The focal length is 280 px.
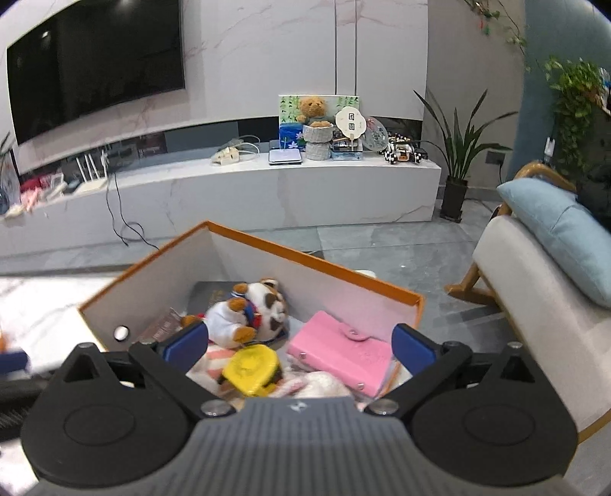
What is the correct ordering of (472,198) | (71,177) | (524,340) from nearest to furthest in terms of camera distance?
(524,340)
(71,177)
(472,198)

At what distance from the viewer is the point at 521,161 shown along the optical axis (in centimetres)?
147.1

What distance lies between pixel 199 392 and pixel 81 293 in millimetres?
528

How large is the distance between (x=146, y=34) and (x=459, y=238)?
5.937 feet

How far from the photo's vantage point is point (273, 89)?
1198mm

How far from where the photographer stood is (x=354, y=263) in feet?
3.762

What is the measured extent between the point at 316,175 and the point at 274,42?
27.20 inches

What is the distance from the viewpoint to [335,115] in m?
1.251

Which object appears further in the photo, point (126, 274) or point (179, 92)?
point (179, 92)

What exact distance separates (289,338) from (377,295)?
133 millimetres

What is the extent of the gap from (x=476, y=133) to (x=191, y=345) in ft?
5.094

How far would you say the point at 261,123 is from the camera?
1345 mm

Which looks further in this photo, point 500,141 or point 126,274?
point 500,141

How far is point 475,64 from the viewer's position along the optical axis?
1.114 meters

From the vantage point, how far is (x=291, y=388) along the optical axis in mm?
216

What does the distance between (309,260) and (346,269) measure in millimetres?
42

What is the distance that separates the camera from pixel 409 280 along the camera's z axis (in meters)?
1.055

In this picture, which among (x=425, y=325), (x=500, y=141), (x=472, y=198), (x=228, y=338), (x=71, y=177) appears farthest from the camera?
(x=472, y=198)

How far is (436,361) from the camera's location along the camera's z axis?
7.5cm

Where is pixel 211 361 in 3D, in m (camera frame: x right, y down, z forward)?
(-0.089, 0.102, 0.259)

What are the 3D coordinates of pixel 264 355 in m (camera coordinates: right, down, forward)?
(-0.034, 0.089, 0.248)

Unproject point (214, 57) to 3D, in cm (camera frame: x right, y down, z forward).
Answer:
(-40.9, -94.1, 105.5)

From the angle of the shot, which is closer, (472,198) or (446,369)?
(446,369)
